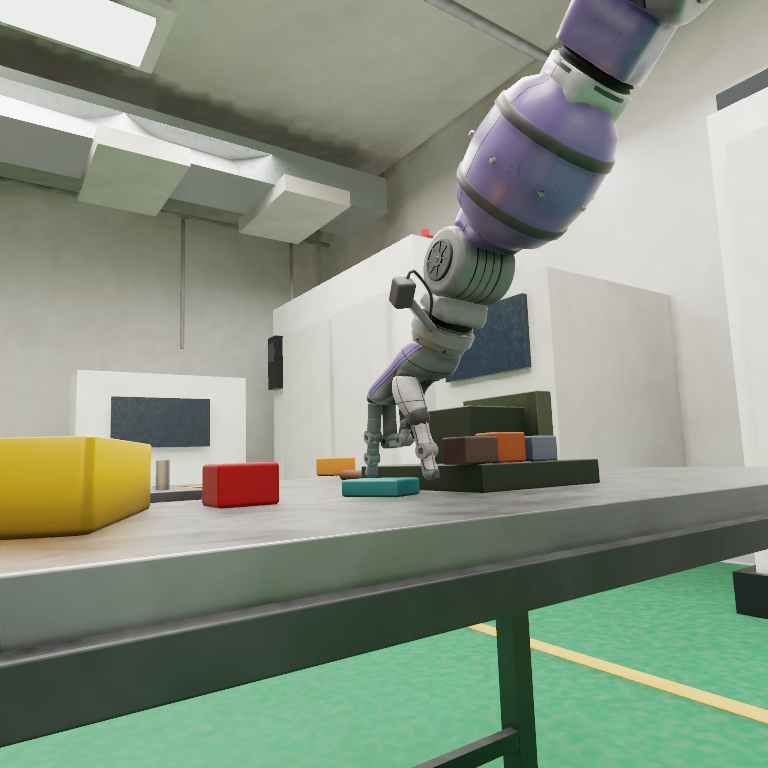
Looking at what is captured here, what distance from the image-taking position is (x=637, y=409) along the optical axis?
4556mm

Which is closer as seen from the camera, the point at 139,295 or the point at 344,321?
the point at 344,321

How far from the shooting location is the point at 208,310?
929.2 centimetres

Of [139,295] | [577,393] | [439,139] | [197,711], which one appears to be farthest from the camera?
[139,295]

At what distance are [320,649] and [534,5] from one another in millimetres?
6759

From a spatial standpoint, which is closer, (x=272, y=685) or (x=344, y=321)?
(x=272, y=685)

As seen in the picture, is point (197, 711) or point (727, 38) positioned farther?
point (727, 38)

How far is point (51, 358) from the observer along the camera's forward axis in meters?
7.961

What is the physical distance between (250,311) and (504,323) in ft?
20.371

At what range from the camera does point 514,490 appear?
636 millimetres

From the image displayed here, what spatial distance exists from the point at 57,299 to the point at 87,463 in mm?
8963

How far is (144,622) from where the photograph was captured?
25.8 centimetres

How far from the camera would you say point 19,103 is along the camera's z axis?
5.602 metres

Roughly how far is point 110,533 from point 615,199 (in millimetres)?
5976

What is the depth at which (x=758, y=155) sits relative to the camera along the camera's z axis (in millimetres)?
3076

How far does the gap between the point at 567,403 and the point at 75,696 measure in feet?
13.469

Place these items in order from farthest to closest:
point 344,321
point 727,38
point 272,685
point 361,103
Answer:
1. point 361,103
2. point 344,321
3. point 727,38
4. point 272,685

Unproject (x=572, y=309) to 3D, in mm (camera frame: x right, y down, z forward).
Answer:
(1375, -543, 4246)

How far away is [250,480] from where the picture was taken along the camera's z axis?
536 mm

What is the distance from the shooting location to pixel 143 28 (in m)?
5.425

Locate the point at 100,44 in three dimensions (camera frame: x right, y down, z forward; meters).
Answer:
(-2.733, -3.273, 5.612)

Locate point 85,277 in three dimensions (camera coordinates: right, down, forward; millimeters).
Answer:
(-4270, -1524, 8328)

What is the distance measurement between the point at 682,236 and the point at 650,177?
0.673m
